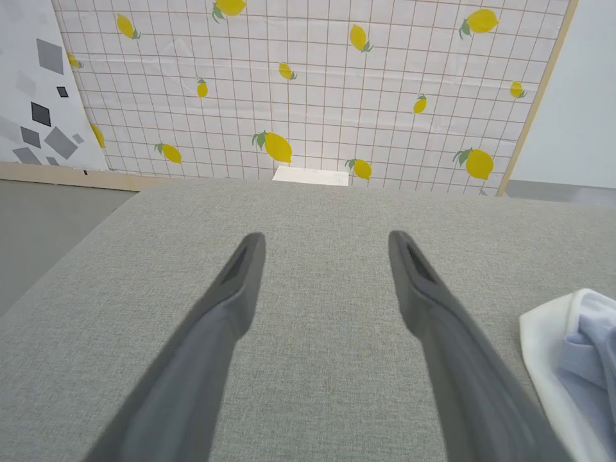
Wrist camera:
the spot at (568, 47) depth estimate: 83.5 cm.
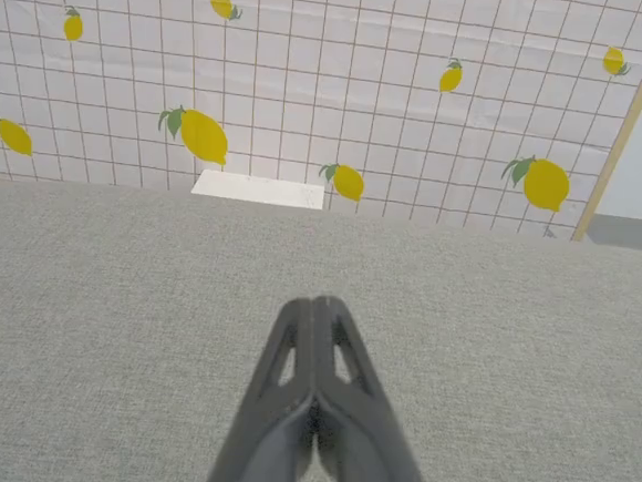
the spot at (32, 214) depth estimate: 39.6 cm.
